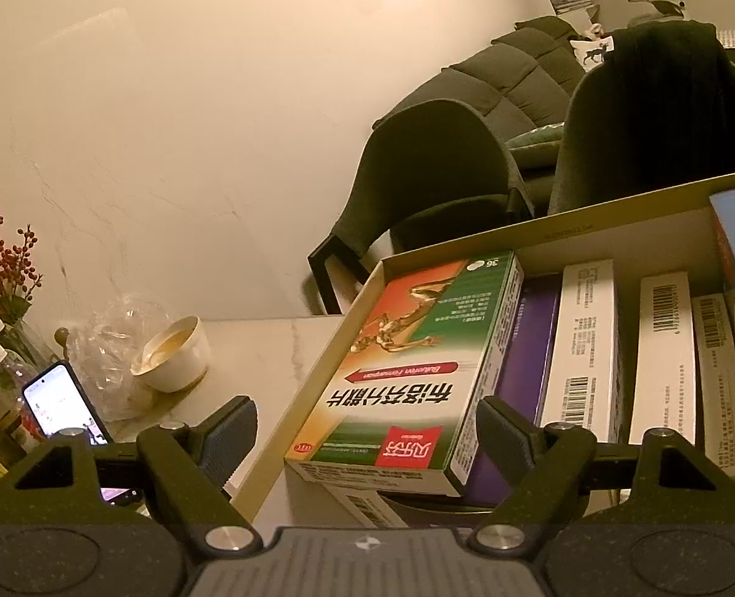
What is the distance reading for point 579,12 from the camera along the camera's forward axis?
272.3 cm

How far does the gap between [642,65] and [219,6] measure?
0.934 m

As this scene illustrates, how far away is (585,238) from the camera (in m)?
0.231

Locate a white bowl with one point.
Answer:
[173,354]

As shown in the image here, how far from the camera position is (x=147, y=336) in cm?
58.1

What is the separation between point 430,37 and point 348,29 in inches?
19.91

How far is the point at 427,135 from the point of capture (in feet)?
3.321

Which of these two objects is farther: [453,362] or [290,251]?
[290,251]

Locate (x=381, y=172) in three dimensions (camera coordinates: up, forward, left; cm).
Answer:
(31.0, 111.0, -3.3)

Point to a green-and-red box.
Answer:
[413,361]

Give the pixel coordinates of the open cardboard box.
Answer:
(579, 221)

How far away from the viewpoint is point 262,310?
99.7 cm

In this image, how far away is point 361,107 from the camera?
128.4 cm

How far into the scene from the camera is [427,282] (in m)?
0.266

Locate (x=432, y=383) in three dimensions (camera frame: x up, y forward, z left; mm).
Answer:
(-36, 193, -27)

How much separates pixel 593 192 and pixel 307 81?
2.626 feet

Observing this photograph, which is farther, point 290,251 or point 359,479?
point 290,251

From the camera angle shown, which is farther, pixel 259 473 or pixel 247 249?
pixel 247 249

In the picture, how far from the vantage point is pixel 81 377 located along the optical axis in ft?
1.623

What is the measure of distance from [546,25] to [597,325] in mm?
2936
